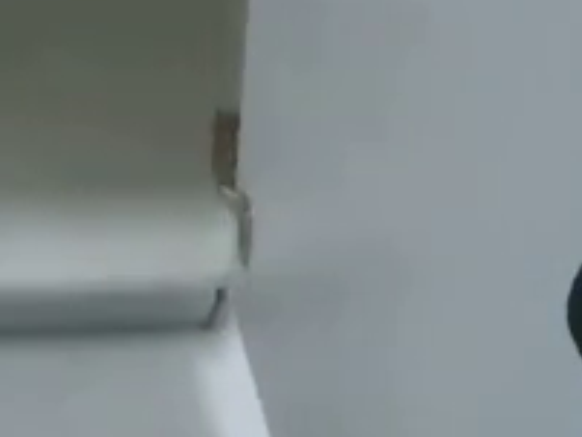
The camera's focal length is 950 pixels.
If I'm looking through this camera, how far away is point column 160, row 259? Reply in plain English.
About 67.8 centimetres.
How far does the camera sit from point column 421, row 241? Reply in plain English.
It's roughly 36.0 centimetres from the lens.
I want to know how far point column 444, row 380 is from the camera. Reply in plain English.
36.4 centimetres or so.
